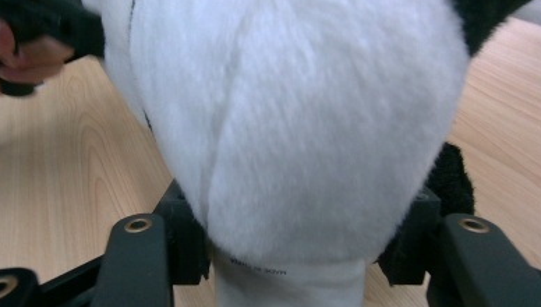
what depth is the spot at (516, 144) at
23.8 centimeters.
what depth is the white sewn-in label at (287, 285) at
7.4 centimeters.
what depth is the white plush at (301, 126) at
5.2 centimeters.
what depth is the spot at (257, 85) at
6.5 centimeters.
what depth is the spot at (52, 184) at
27.4 centimeters.
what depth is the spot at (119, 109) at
33.9 centimeters.
